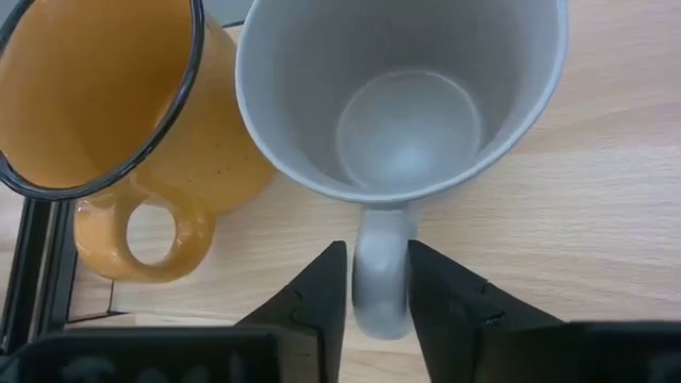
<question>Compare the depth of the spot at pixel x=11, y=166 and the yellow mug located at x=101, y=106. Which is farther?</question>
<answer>the yellow mug located at x=101, y=106</answer>
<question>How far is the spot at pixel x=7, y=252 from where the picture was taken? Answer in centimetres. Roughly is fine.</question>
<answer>44 cm</answer>
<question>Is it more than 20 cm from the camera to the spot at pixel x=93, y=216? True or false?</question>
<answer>false</answer>
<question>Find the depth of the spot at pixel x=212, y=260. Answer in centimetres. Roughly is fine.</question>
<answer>21 cm</answer>
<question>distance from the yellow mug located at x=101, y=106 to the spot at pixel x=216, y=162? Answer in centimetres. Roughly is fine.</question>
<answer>8 cm</answer>
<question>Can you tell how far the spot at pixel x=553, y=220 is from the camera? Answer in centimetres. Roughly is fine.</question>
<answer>16 cm</answer>
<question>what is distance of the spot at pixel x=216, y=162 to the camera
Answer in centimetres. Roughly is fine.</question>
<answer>16 cm</answer>
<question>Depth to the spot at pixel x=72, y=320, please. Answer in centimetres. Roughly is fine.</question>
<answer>41 cm</answer>
